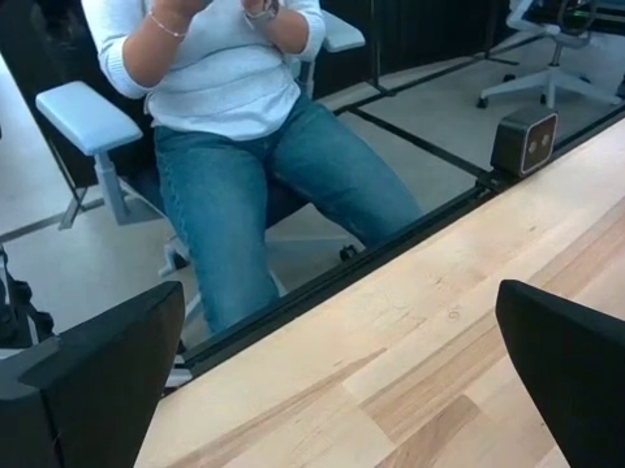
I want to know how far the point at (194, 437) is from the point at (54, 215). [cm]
170.7

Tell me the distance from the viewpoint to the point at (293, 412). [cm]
22.3

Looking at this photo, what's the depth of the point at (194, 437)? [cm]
21.8

